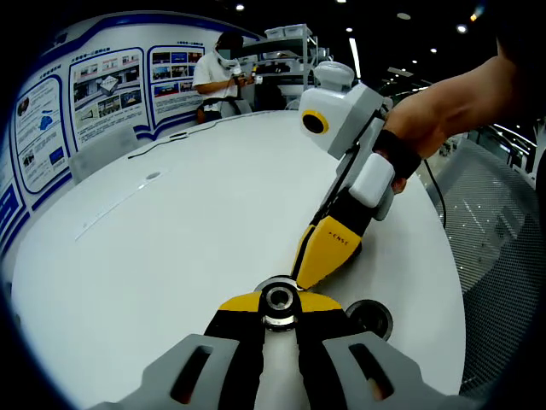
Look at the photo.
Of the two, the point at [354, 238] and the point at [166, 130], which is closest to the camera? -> point at [354, 238]
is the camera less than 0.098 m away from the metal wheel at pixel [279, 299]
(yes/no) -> No
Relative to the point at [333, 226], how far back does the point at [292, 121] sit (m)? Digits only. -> 0.784
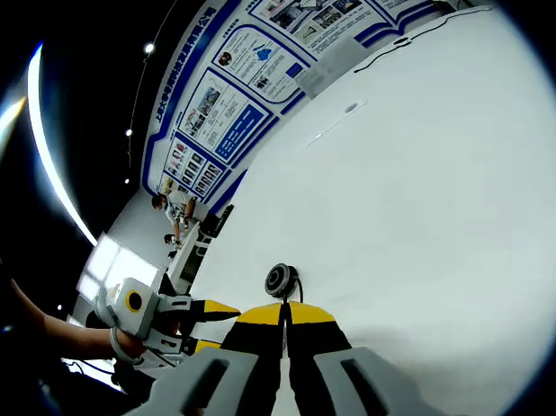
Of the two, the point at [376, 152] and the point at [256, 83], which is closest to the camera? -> point at [376, 152]
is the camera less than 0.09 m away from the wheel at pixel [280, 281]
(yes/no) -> No
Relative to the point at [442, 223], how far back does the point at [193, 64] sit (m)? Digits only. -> 1.586
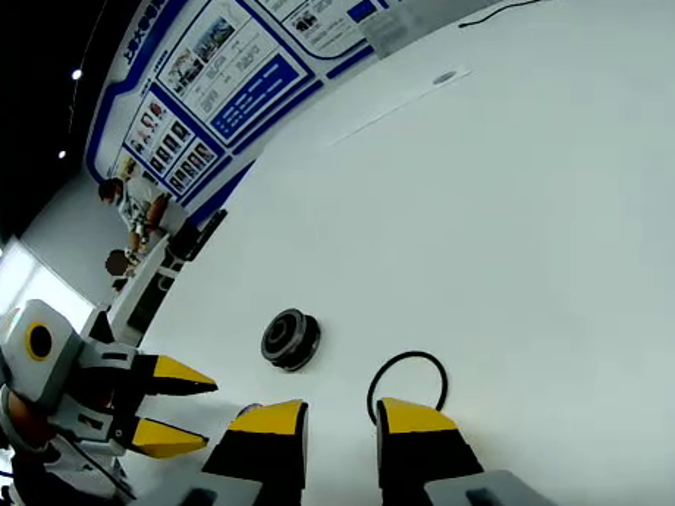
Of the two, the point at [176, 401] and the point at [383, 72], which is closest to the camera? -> point at [176, 401]
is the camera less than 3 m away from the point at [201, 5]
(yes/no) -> Yes
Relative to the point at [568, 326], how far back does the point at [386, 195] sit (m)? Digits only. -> 0.172
